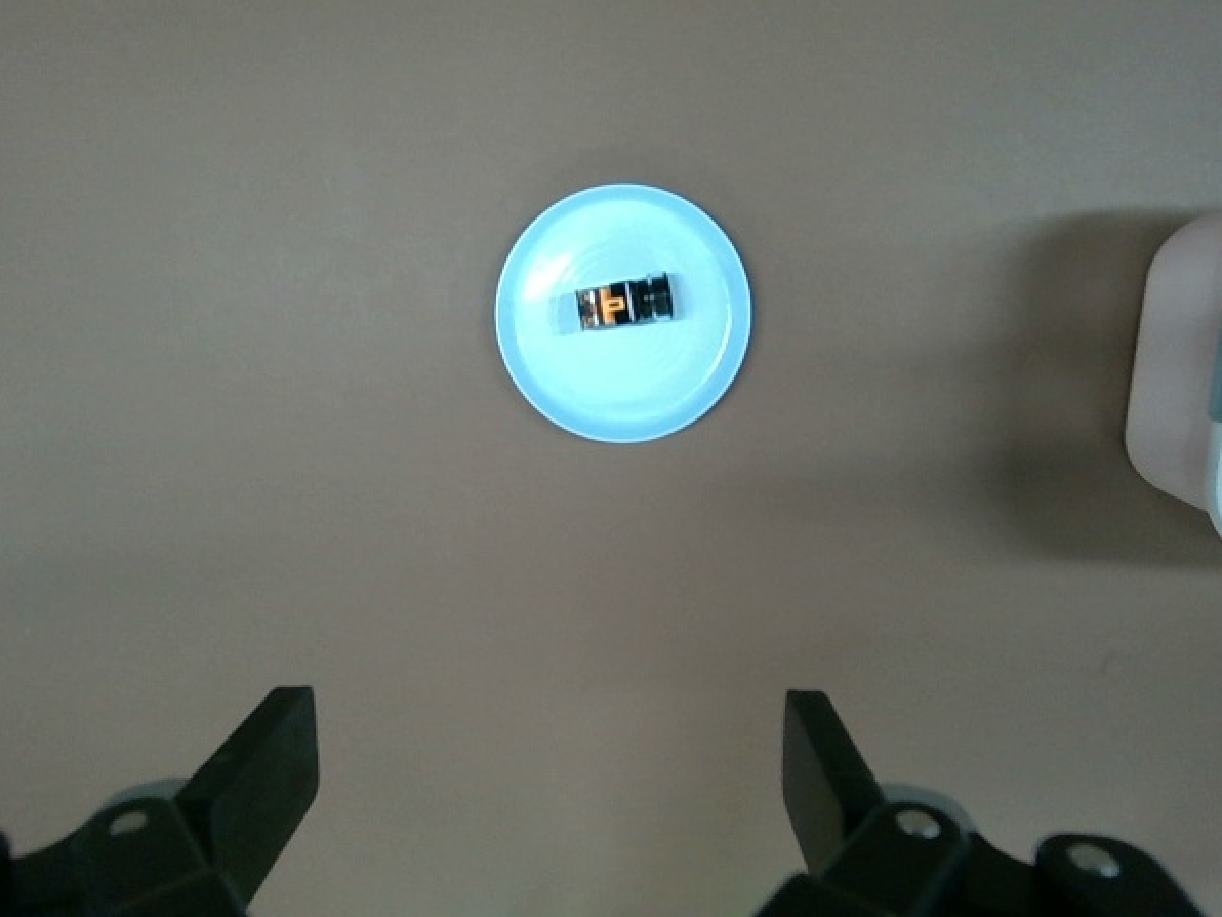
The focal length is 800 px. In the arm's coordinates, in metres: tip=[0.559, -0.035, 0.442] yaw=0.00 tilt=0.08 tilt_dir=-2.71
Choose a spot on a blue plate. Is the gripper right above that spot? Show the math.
Blue plate: at (642, 382)
Spot straight below the gripper: (632, 442)
Offset right in the picture ≈ 0.009 m
Offset up in the picture ≈ 0.046 m
Picture right, in the arm's axes = (cos(yaw), sin(yaw)) = (cos(0.00), sin(0.00)) = (1.000, 0.000)
Picture up, in the arm's axes = (-sin(yaw), cos(yaw)) = (0.000, 1.000)
Move = offset right × picture right + offset up × picture up = 0.009 × (1.000, 0.000) + 0.046 × (0.000, 1.000) = (0.009, 0.046) m
New position = tip + move = (0.559, -0.035) + (0.009, 0.046) = (0.568, 0.011) m
Length of the move = √(0.009² + 0.046²) = 0.047 m
Lined up (within 0.02 m)? 0.047 ≥ 0.02, so no
